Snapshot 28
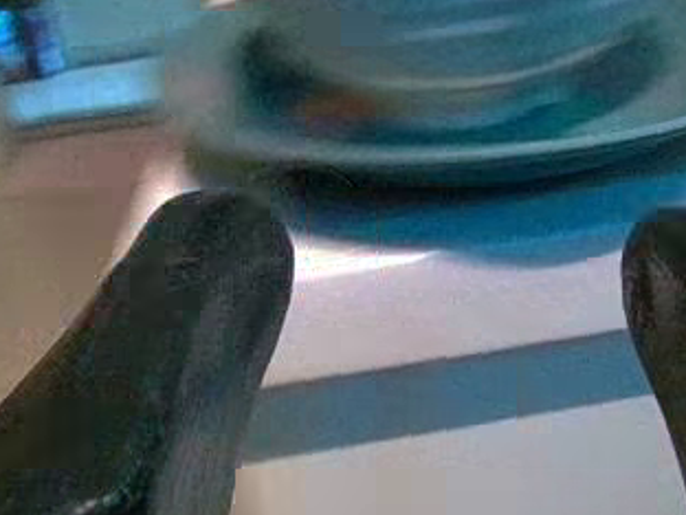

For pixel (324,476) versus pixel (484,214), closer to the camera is pixel (484,214).
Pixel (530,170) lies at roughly 0.241 m from the camera.
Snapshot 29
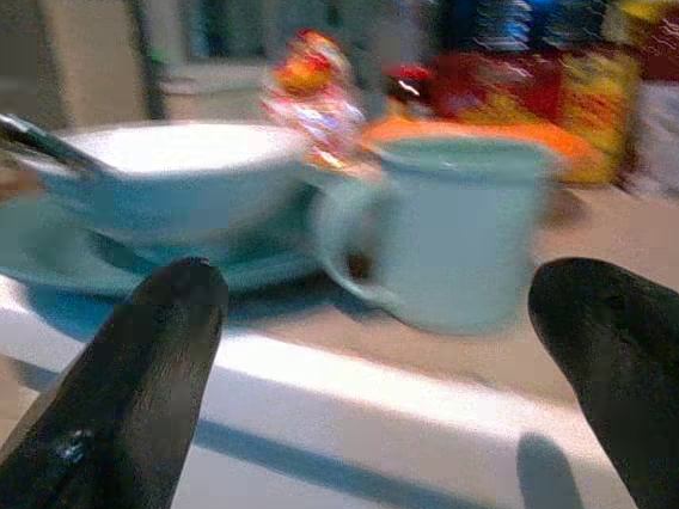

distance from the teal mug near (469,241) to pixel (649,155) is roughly 0.324 m
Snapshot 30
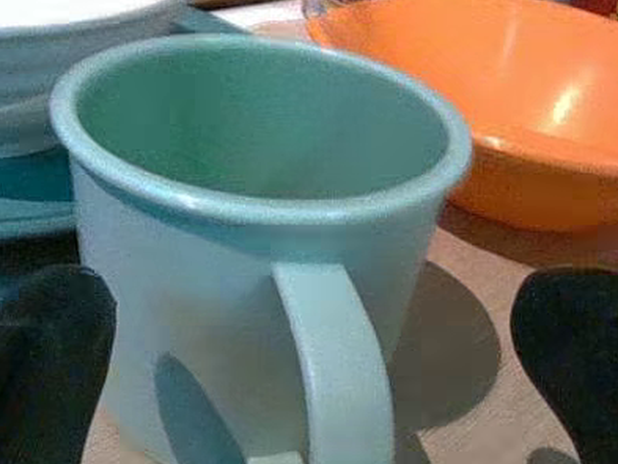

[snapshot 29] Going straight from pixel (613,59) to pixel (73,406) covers 0.493 m.
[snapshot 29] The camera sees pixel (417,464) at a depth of 0.182 m.
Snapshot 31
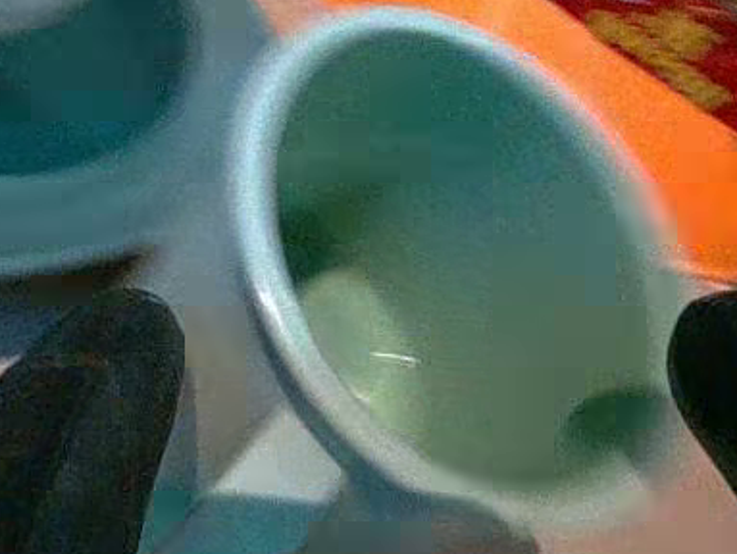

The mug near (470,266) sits 0.146 m from the camera.
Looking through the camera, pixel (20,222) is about 0.167 m away.
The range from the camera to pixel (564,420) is 0.120 m.
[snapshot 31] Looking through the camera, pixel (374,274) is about 0.159 m away.
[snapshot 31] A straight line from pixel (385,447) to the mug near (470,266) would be 0.065 m long.
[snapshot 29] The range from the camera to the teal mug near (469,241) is 0.199 m.
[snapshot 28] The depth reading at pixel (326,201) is 0.260 m.
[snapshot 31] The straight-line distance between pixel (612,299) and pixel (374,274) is 0.050 m.
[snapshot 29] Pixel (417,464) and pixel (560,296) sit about 0.116 m from each other.
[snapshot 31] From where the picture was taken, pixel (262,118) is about 0.102 m away.
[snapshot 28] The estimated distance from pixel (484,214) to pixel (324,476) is 0.105 m.
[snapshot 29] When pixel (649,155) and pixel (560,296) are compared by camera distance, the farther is pixel (649,155).
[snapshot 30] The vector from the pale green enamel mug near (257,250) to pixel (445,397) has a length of 0.096 m.
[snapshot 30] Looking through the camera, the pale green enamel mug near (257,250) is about 0.100 m away.
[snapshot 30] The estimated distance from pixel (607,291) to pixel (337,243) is 0.039 m.
